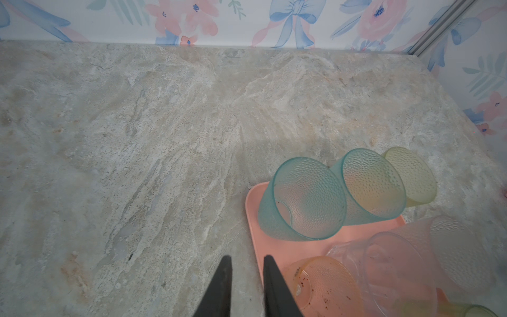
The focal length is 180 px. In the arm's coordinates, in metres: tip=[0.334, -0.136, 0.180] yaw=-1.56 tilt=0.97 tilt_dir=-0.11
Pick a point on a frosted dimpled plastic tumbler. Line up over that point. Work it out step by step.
Frosted dimpled plastic tumbler: pixel (379, 174)
Where the gripper would land: (226, 265)
Offset right in the image ~ 0.166 m
Offset up in the image ~ 0.086 m
Image right, in the arm's axes = (cos(yaw), sin(yaw)) = (cos(-1.56), sin(-1.56)) = (0.011, -1.000)
Image up, in the arm's axes = (-sin(yaw), cos(yaw)) = (1.000, 0.011)
Move = offset right * image right + offset up * image up = 0.166 * (0.011, -1.000) + 0.086 * (1.000, 0.011) = (0.088, -0.165) m
Goal = tip + move = (0.334, -0.136) + (0.088, -0.165) = (0.422, -0.301) m
Length of the move = sqrt(0.088**2 + (-0.165)**2) = 0.187 m
Lined up to begin with (within 0.02 m)? 0.187 >= 0.02, so no
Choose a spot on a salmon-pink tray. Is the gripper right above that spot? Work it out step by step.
Salmon-pink tray: pixel (287, 252)
Where the gripper would land: (226, 265)
Offset right in the image ~ 0.088 m
Offset up in the image ~ 0.015 m
Image right, in the arm's axes = (cos(yaw), sin(yaw)) = (cos(-1.56), sin(-1.56)) = (0.011, -1.000)
Image up, in the arm's axes = (-sin(yaw), cos(yaw)) = (1.000, 0.011)
Move = offset right * image right + offset up * image up = 0.088 * (0.011, -1.000) + 0.015 * (1.000, 0.011) = (0.016, -0.088) m
Goal = tip + move = (0.334, -0.136) + (0.016, -0.088) = (0.350, -0.224) m
Length of the move = sqrt(0.016**2 + (-0.088)**2) = 0.089 m
Lined up (within 0.02 m)? 0.089 >= 0.02, so no
